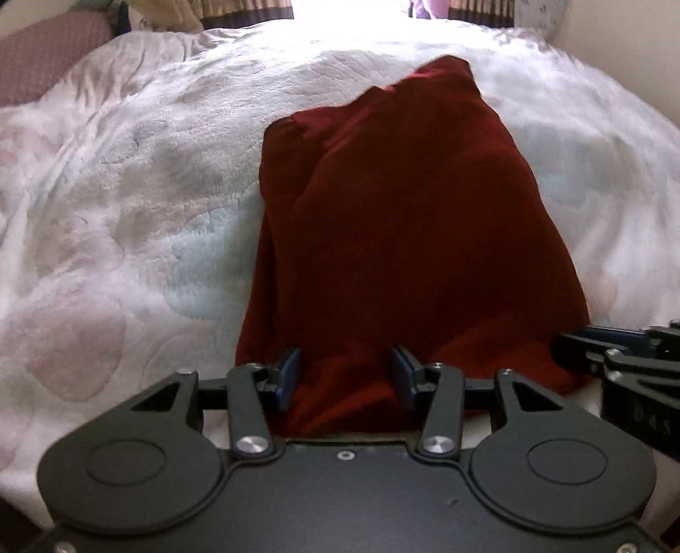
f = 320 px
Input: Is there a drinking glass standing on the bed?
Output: No, there is no drinking glass on the bed.
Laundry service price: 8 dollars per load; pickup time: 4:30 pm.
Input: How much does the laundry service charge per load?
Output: 8 dollars per load
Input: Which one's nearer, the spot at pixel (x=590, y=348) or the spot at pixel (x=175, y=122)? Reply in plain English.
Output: I'd say the spot at pixel (x=590, y=348).
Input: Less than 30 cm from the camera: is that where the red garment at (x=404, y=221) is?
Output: Yes
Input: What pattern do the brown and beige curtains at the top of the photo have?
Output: Striped
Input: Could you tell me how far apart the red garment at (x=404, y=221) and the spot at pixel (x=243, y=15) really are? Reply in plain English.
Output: I'd say 189.8 cm.
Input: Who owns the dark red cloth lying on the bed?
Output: The photo can't show who owns the cloth, so I can't tell.
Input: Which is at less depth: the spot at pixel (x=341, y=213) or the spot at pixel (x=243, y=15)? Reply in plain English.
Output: The nearer one is the spot at pixel (x=341, y=213).
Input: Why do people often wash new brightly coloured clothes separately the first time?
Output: Their dye can run and stain other clothes.
